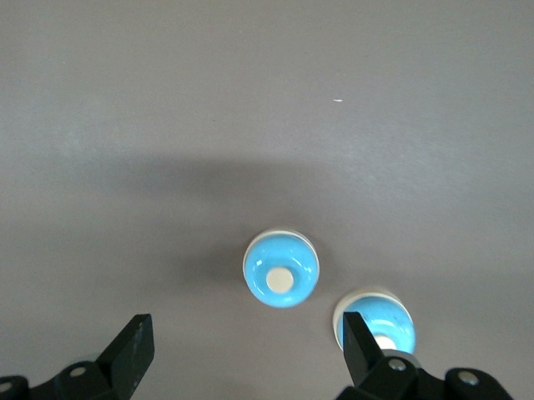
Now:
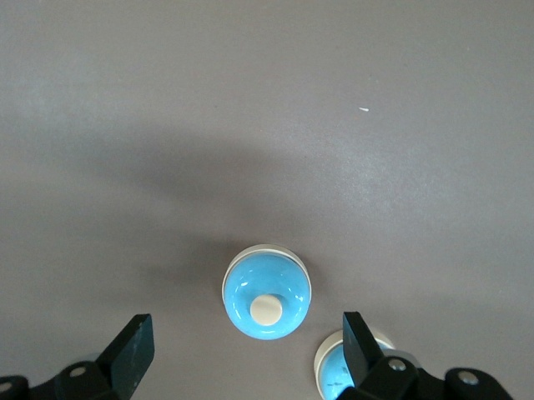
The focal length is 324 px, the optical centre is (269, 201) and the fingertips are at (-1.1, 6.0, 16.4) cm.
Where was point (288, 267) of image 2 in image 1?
[295, 244]
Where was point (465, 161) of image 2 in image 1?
[435, 129]
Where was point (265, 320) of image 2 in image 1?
[280, 288]
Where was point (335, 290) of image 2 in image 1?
[340, 258]
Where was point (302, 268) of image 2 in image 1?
[307, 243]
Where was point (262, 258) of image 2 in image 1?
[272, 240]
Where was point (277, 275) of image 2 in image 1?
[285, 251]
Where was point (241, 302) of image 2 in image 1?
[259, 277]
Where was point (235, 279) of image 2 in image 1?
[252, 260]
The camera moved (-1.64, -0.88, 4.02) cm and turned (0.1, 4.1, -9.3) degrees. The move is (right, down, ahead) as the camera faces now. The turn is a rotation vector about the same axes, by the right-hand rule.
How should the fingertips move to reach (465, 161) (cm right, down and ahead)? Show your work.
In image 1: (435, 129)
Lens distortion: small
Without the rotation = (435, 129) rotated by (-0.1, -4.1, 9.3) degrees = (416, 157)
Shift in x = 416 - 465 = -49 px
Pixels from centre = 416 - 269 = 147 px
Depth = (focal length × move right - pixels from centre × move ahead) / shift = (324 × (-1.64) - 147 × 4.02) / (-49) = (-531.36 - 590.94) / (-49) = -1122.3 / (-49) = 22.9 cm
Right of the camera ≈ 14.1 cm
Down from the camera ≈ -2.9 cm
From the fingertips = (right, down, depth) - fingertips = (14.1, -2.9, 22.9) - (-1.1, 6.0, 16.4) = (15.2, -8.9, 6.5) cm
Would the fingertips close on that exact spot? no
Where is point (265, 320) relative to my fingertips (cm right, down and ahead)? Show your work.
In image 1: (280, 288)
Lens distortion: small
Without the rotation = (280, 288) rotated by (-0.1, -4.1, 9.3) degrees = (243, 288)
Shift in y = 288 - 320 = -32 px
Pixels from centre = 288 - 201 = 87 px
Depth = (focal length × move down - pixels from centre × move ahead) / shift = (324 × (-0.88) - 87 × 4.02) / (-32) = (-285.12 - 349.74) / (-32) = -634.86 / (-32) = 19.8 cm
Right of the camera = (x - centre x) × depth / focal length = (265 - 269) × 19.8 / 324 = -0.2 cm
Down from the camera = (y - centre y) × depth / focal length = (320 - 201) × 19.8 / 324 = 7.3 cm
From the fingertips = (right, down, depth) - fingertips = (-0.2, 7.3, 19.8) - (-1.1, 6.0, 16.4) = (0.9, 1.3, 3.4) cm
Would the fingertips close on that exact spot? no
